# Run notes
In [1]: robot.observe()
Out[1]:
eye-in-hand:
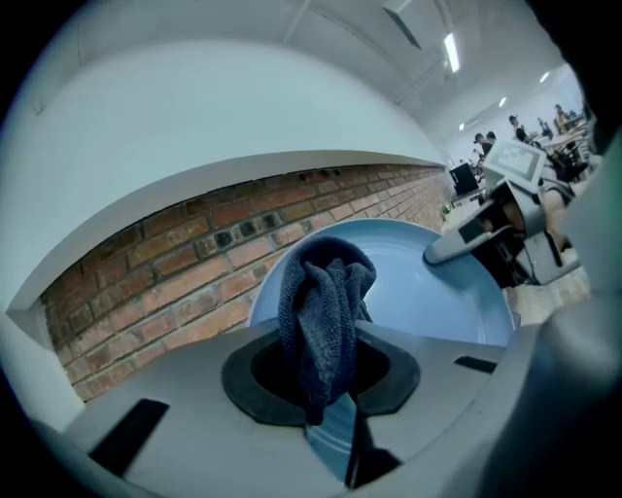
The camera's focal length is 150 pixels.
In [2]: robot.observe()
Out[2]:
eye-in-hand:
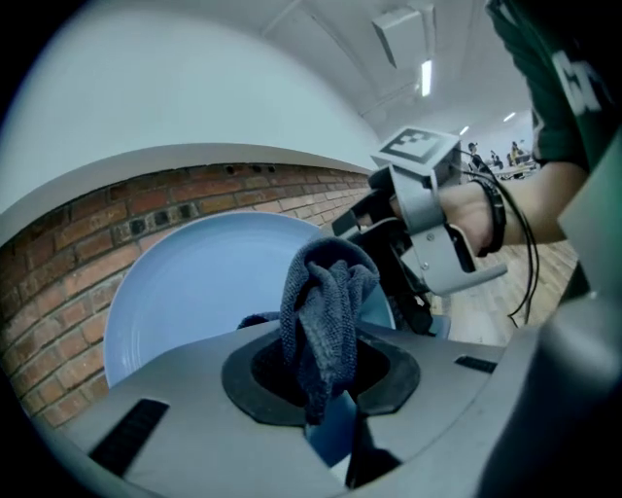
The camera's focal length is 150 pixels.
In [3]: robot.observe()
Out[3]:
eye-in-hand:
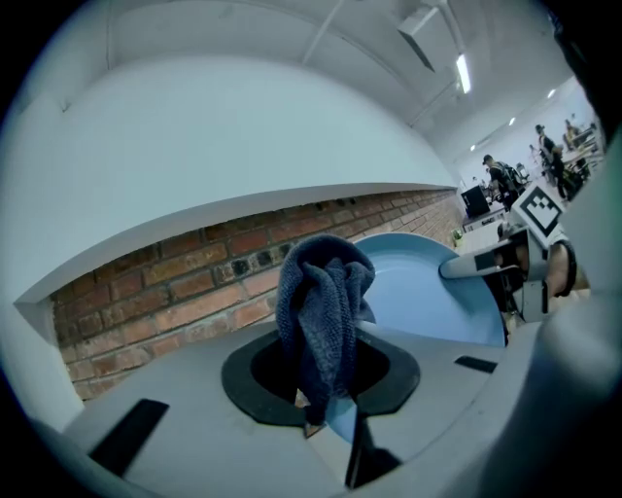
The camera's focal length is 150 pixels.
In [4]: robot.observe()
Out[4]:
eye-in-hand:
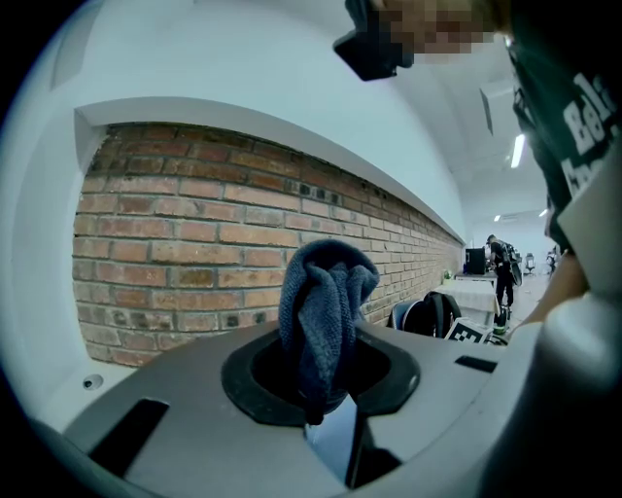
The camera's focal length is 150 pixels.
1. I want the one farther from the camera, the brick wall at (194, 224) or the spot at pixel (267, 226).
spot at pixel (267, 226)
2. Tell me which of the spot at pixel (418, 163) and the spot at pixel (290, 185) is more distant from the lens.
spot at pixel (418, 163)
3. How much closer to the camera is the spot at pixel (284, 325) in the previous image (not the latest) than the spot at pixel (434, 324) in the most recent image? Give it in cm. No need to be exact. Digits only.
45
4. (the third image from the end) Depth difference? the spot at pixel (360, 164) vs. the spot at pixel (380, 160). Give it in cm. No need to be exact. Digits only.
95
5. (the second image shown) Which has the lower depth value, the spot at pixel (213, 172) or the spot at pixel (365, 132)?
spot at pixel (213, 172)
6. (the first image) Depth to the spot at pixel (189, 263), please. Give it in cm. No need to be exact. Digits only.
29
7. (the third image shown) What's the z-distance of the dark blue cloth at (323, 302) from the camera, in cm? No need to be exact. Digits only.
7
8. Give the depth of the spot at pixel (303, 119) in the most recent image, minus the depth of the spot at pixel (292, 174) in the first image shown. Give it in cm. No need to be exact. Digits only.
-16
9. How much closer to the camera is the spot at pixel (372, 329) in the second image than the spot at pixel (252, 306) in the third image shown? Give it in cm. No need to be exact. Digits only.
26
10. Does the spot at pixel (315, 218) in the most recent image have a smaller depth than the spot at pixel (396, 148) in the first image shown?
Yes
